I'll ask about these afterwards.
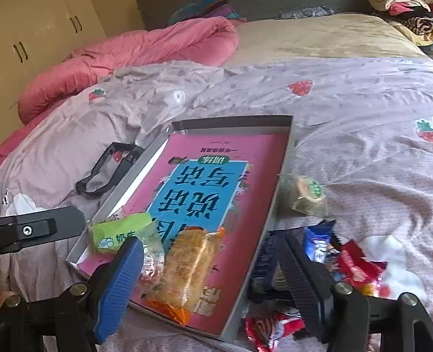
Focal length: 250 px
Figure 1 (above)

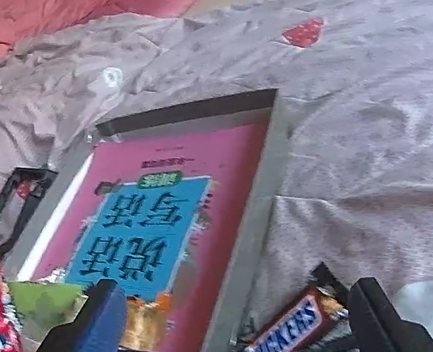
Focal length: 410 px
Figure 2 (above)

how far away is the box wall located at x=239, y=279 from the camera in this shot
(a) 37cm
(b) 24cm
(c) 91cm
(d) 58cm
b
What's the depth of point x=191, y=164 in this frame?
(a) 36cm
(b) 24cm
a
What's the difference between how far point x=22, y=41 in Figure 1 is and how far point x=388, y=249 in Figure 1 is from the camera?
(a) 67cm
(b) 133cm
b
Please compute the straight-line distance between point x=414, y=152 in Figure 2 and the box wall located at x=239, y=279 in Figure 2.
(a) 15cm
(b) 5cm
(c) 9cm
a
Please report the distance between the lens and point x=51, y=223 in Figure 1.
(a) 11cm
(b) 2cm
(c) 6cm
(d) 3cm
a
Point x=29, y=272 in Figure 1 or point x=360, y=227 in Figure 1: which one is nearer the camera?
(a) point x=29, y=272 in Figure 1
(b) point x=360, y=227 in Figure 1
b
